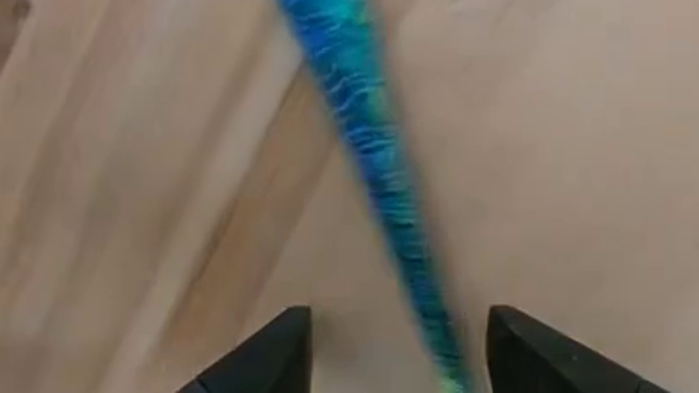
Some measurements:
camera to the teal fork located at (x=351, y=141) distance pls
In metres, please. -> I'd estimate 0.111 m.
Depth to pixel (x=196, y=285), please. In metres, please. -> It's about 0.113 m away.
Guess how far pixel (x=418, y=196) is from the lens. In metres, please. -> Around 0.117 m.
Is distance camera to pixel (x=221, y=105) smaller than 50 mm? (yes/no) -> no
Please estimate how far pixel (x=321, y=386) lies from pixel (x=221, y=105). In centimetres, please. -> Somewhere around 6.1 cm.
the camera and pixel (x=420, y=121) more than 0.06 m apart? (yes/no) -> yes
